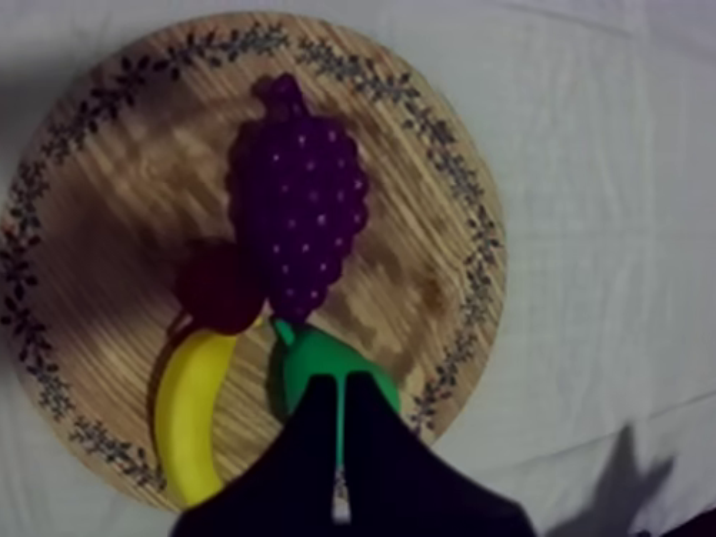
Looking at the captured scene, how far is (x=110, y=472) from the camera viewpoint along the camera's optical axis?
308mm

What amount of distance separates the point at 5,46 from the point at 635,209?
48.2 centimetres

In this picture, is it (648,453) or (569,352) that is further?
(648,453)

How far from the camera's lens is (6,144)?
275 mm

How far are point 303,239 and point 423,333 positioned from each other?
12.1 centimetres

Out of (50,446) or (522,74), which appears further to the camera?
(522,74)

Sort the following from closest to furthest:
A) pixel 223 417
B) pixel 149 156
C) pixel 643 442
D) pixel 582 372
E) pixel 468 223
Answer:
pixel 149 156
pixel 223 417
pixel 468 223
pixel 582 372
pixel 643 442

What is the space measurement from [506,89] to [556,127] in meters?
0.05

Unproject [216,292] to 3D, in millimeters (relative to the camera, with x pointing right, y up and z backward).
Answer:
(-75, -13, -287)

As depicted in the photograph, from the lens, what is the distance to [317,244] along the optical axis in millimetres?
295

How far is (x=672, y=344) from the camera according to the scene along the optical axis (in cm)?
46.3

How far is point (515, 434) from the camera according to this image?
0.41 meters

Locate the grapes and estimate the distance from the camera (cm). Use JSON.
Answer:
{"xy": [297, 214], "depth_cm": 28.5}

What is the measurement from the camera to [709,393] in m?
0.50

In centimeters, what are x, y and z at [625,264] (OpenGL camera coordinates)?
(22.5, 0.3, -42.7)

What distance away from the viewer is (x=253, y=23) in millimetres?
302

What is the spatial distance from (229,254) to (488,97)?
209 mm

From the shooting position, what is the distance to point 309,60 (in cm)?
31.7
